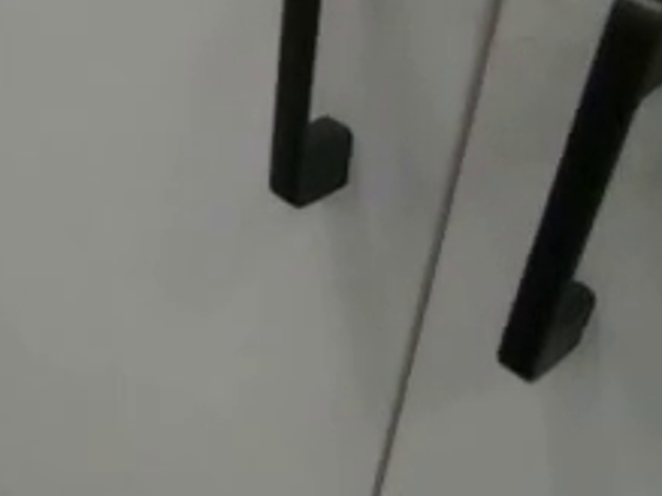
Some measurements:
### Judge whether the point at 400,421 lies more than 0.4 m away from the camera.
no

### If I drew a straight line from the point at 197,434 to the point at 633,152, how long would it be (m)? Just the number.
0.261

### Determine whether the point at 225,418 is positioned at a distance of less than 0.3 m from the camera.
no

